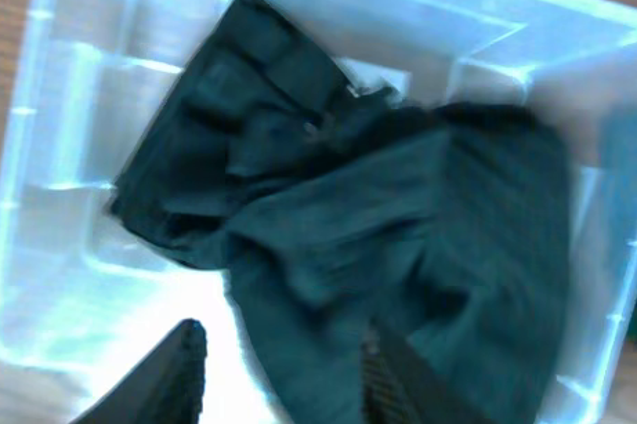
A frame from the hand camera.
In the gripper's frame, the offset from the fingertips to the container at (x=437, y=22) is 120 mm right, 33 mm up and 274 mm forward.
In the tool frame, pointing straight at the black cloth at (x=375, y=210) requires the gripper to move down.
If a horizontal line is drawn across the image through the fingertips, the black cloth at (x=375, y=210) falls above it.
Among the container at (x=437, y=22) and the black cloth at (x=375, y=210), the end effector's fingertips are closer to the black cloth.
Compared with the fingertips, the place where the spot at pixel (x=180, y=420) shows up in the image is lower.
